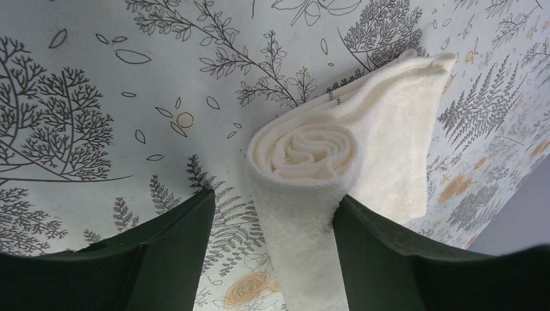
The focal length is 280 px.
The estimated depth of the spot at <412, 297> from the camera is 2.4 in.
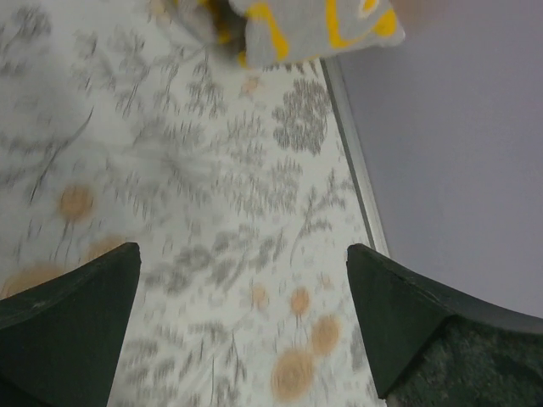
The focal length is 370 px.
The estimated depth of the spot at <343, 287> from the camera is 12.2 in.
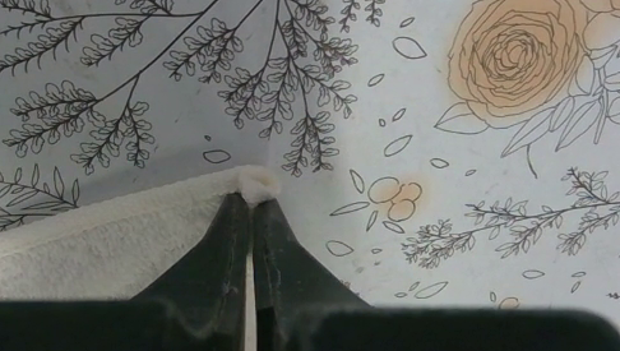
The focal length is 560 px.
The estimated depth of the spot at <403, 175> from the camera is 6.4 in.
